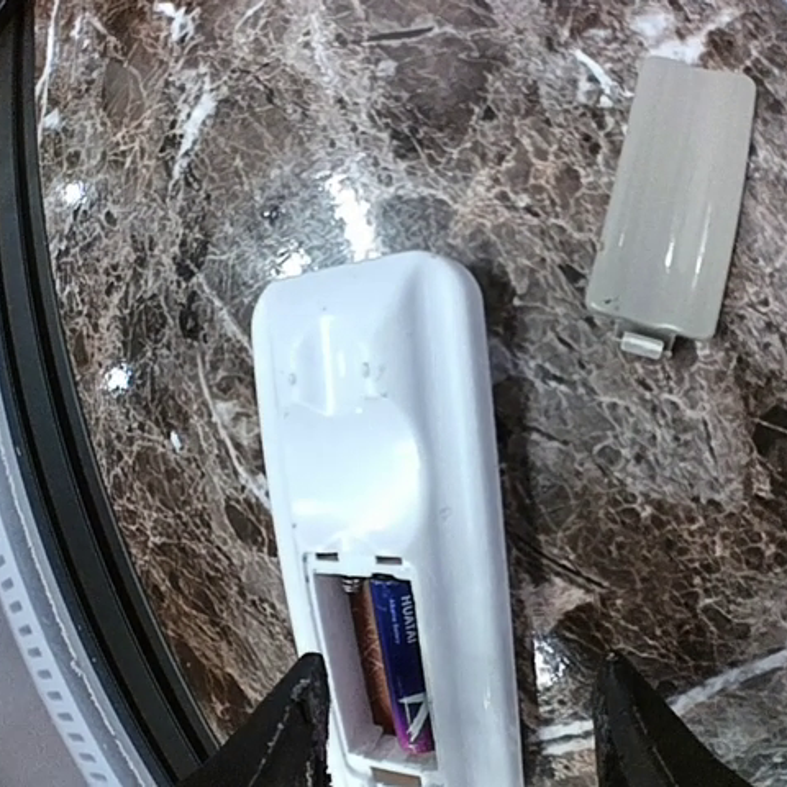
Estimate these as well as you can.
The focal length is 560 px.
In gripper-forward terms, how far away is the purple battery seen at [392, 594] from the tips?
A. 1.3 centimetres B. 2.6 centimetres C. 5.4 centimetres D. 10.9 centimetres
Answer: A
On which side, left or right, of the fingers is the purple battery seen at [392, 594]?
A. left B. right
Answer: A
